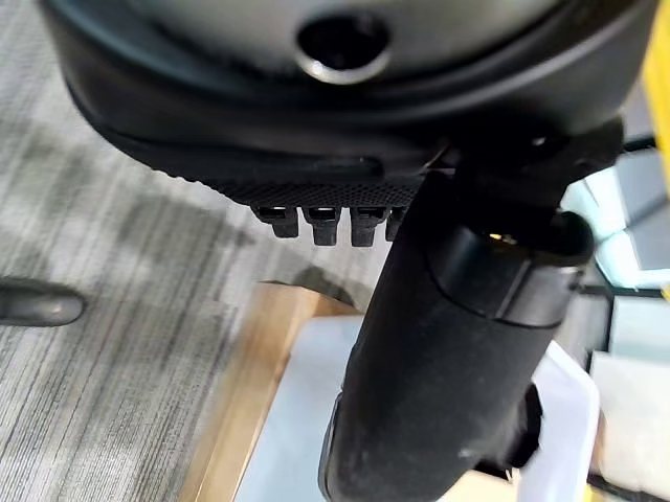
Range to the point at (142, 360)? 0.519 m.
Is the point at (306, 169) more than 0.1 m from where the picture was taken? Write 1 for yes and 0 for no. 0
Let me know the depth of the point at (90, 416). 0.481 m.
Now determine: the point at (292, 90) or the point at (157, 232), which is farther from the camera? The point at (157, 232).
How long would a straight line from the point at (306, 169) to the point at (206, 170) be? 0.020 m.
